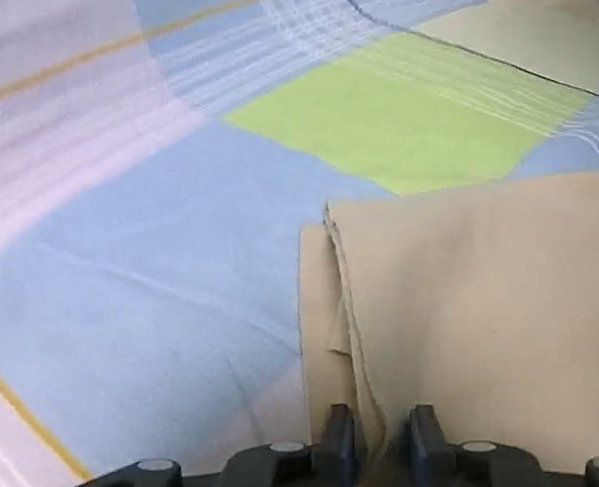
Which has more distance from the camera: the spot at (148, 395) or the plaid bedsheet at (25, 262)?
A) the spot at (148, 395) B) the plaid bedsheet at (25, 262)
B) the plaid bedsheet at (25, 262)
Please compare the spot at (448, 40) and the spot at (11, 396) and say which is nearer to the camera.
A) the spot at (11, 396) B) the spot at (448, 40)
A) the spot at (11, 396)
which one is more distant the spot at (173, 234) or the spot at (286, 10)
A) the spot at (286, 10) B) the spot at (173, 234)
A) the spot at (286, 10)
What's the z-distance of the spot at (52, 239) from the camera?
A) 25 cm B) 12 cm
A) 25 cm
What depth would a depth sensor at the camera report for the spot at (133, 368)?
A) 3 cm B) 19 cm C) 10 cm D) 5 cm
B) 19 cm
Measure how far the spot at (133, 368) and the plaid bedsheet at (25, 262) are from each other.
A) 13 cm B) 8 cm
B) 8 cm
From the spot at (448, 40), how far is the spot at (286, 10)?
A) 30 cm B) 19 cm C) 12 cm
C) 12 cm
